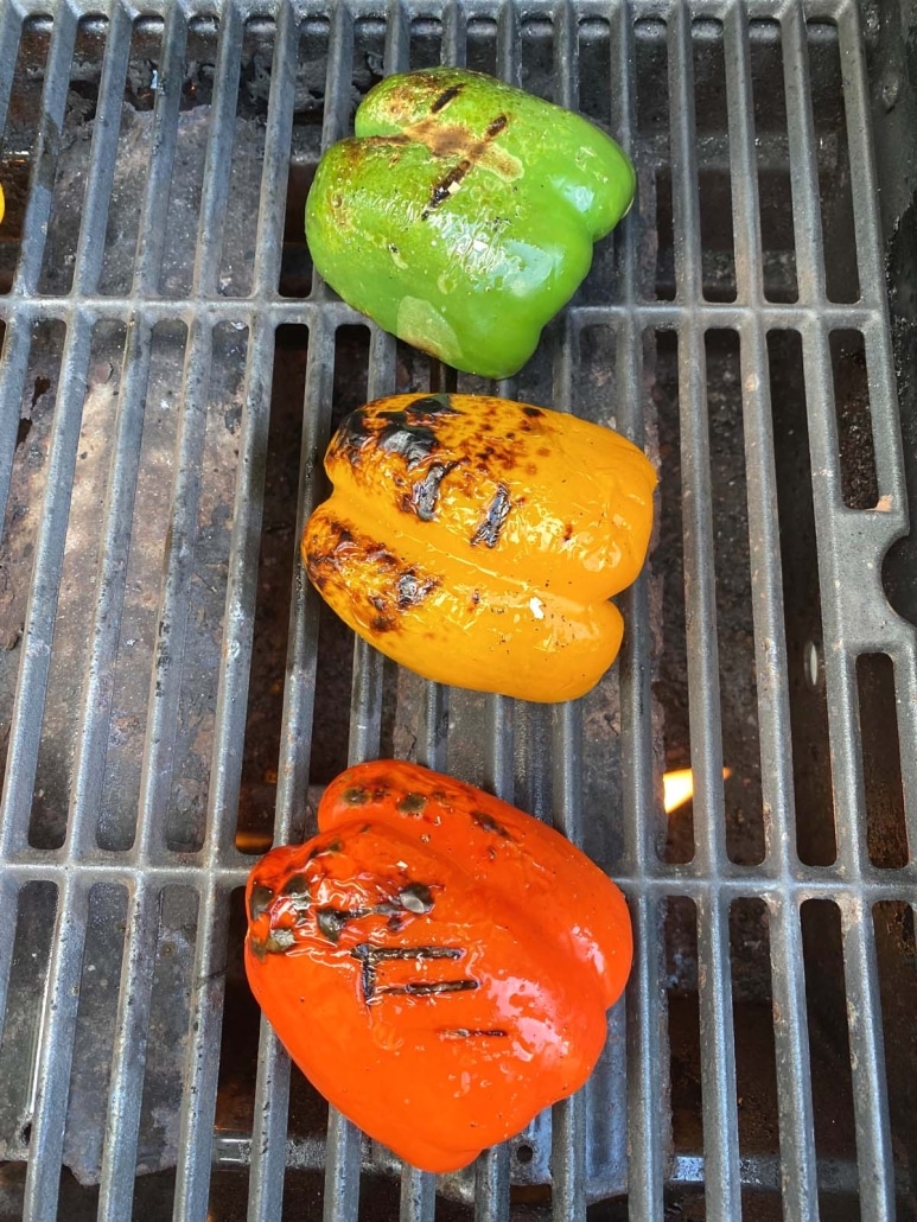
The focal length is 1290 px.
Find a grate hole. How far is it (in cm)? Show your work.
Location: (208, 594)
Endpoints: (183, 851), (234, 326)
Size in pixels = sqrt((234 - 183)^2 + (851 - 326)^2) = 527 px
Real size: about 15.5 cm
Distance from the camera = focal length * real size / size in pixels = 1290 * 15.5 / 527 = 37.9 cm
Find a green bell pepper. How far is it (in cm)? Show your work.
Location: (465, 214)
Endpoints: (309, 239), (634, 188)
Size in pixels = sqrt((634 - 309)^2 + (239 - 188)^2) = 329 px
Real size: about 8.2 cm
Distance from the camera = focal length * real size / size in pixels = 1290 * 8.2 / 329 = 32.2 cm
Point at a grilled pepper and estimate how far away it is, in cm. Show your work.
Location: (435, 959)
Endpoints: (322, 801), (546, 1105)
Size in pixels = sqrt((546 - 322)^2 + (1105 - 801)^2) = 378 px
Real size: about 8.4 cm
Distance from the camera = focal length * real size / size in pixels = 1290 * 8.4 / 378 = 28.7 cm
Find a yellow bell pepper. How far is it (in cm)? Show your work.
Location: (482, 539)
Endpoints: (332, 492), (626, 585)
Size in pixels = sqrt((626 - 332)^2 + (585 - 492)^2) = 308 px
Real size: about 7.3 cm
Distance from the camera = focal length * real size / size in pixels = 1290 * 7.3 / 308 = 30.6 cm
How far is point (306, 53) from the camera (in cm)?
38.9
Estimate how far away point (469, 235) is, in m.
0.315
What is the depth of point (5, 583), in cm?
39.0
